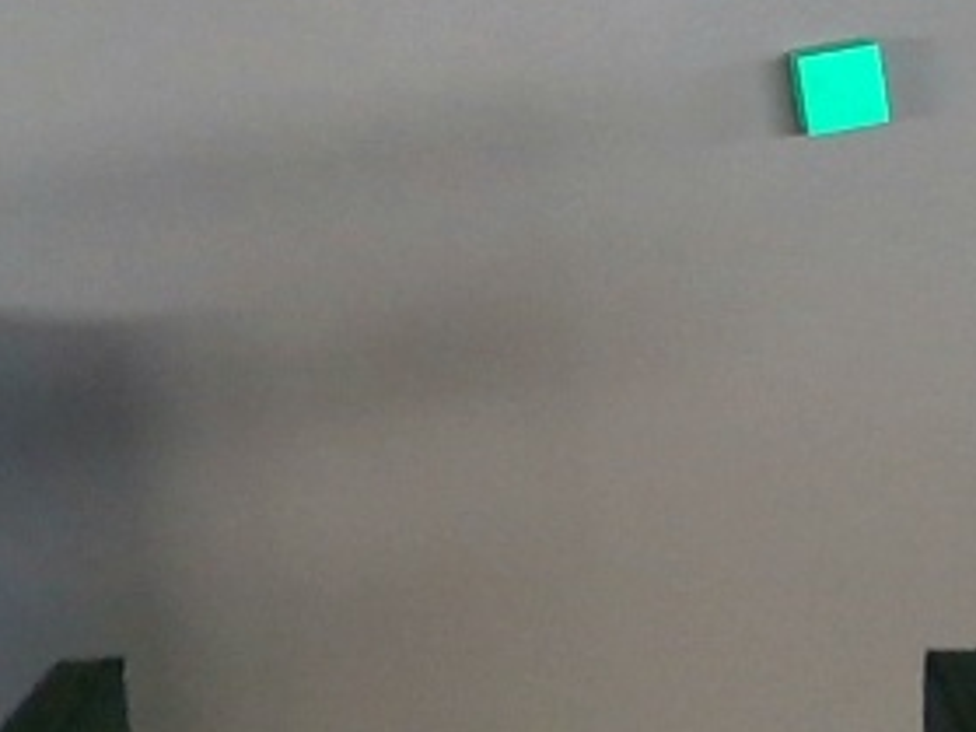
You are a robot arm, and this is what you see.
Operator: Would the green cube @ (x=837, y=75) be narrow enough to fit between fingers spread 0.02 m apart?
Robot: No.
Operator: If the camera stays put, does the green cube @ (x=837, y=75) need to go right or left to end up horizontally centred?
Robot: left
